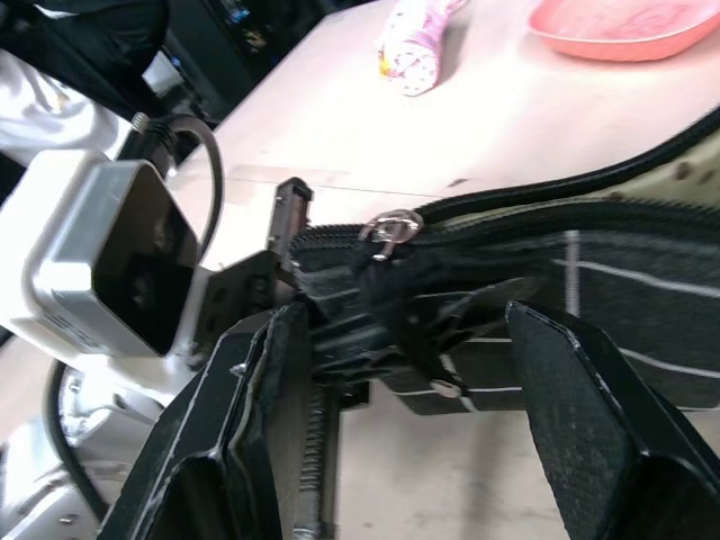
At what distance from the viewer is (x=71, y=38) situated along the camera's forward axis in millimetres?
855

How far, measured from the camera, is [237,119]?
728mm

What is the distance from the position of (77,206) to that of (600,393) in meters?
0.114

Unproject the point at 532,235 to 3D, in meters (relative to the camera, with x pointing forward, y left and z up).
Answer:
(0.100, -0.040, 0.008)

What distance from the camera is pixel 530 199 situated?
10.3cm

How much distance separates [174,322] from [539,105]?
0.312 metres

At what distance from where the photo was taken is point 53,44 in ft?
2.724

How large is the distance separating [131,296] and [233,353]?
0.047 m

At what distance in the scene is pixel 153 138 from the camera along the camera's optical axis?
13.6 centimetres

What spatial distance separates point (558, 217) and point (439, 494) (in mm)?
147

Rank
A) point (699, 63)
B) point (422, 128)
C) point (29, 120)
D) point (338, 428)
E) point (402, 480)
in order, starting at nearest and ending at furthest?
point (338, 428)
point (402, 480)
point (699, 63)
point (422, 128)
point (29, 120)

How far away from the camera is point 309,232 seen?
110 mm

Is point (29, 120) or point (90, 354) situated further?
point (29, 120)

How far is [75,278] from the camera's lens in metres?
0.093

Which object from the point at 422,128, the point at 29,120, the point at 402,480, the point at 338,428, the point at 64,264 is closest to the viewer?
the point at 64,264

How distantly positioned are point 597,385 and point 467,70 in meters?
0.413

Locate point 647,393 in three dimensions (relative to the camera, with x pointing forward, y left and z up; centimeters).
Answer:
(6.4, -4.2, -1.8)

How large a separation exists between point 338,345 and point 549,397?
5.5 centimetres

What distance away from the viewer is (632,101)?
0.287 metres

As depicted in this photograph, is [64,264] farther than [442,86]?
No

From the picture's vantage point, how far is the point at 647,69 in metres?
0.300

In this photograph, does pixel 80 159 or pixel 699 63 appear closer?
pixel 80 159

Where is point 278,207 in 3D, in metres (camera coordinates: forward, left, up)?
(0.182, 0.032, 0.026)
